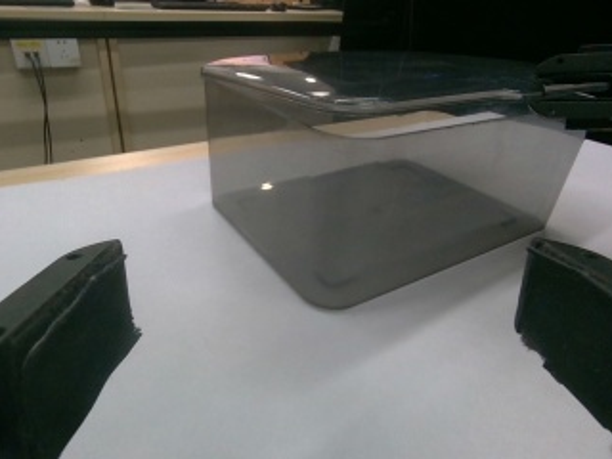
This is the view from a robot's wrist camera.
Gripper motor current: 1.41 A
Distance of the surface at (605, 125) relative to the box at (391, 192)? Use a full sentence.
The segment joining the box at (391, 192) and the surface at (605, 125) has a length of 0.112 metres.
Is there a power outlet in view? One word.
Yes
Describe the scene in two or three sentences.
A see-through, grey-tinted plastic container sits on a white surface, with dark gripper fingers on either side of the view. Behind it are beige panels with a wall socket and cables, below a shelf or desktop. Part of another black device shows at the right edge.
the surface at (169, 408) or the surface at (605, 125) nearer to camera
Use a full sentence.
In the depth comparison of the surface at (169, 408) and the surface at (605, 125), the closer one is the surface at (169, 408).
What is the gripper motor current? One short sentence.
The gripper motor current is 1.41 A.
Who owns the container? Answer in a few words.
Can't tell from the photo.
